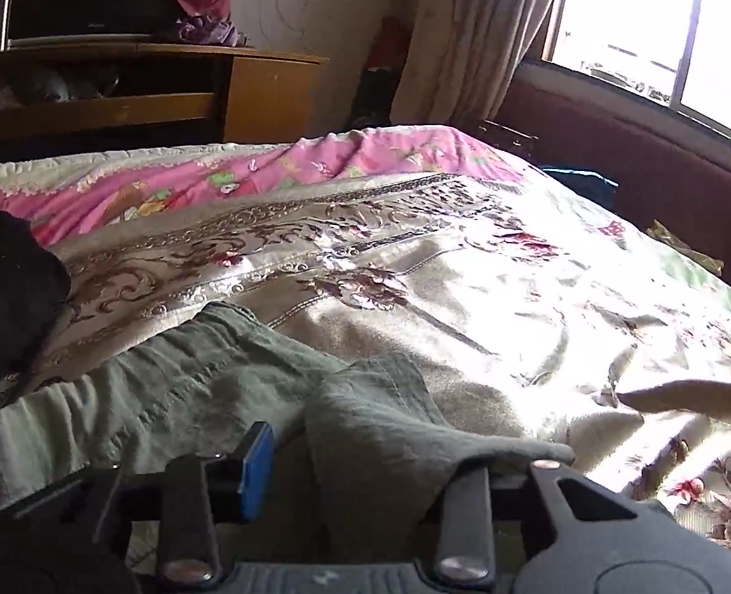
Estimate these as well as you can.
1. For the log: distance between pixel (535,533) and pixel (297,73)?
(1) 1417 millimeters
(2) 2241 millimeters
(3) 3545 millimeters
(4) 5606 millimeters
1
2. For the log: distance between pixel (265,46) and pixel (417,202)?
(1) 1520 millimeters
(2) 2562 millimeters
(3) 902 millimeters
1
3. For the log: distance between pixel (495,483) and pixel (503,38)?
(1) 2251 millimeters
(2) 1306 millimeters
1
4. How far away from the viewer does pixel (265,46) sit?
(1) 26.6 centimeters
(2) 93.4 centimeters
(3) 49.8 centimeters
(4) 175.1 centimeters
4
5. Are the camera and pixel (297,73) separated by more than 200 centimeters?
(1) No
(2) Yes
1
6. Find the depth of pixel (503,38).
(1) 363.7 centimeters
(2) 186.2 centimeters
2
